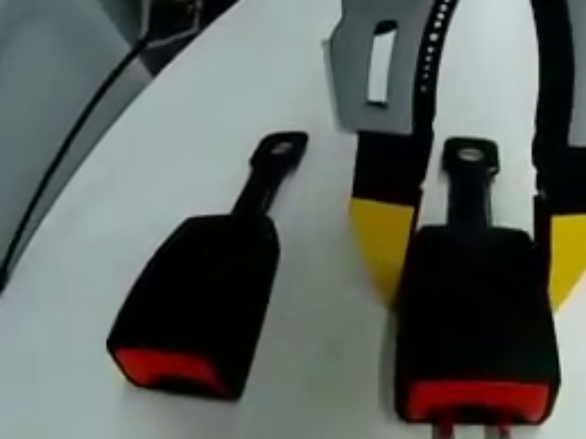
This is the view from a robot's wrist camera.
the surface at (231, 28) camera depth: 47.1 cm
the surface at (514, 240)/the surface at (526, 71) closer to camera: the surface at (514, 240)
the surface at (521, 372) ↔ the surface at (526, 71) distance: 26.7 cm
the surface at (564, 231) ↔ the surface at (347, 383) distance: 9.5 cm
measured depth of the surface at (347, 383): 16.6 cm
the surface at (564, 231) depth (from camera): 14.4 cm
the surface at (521, 372)-the surface at (161, 116) closer to camera: the surface at (521, 372)
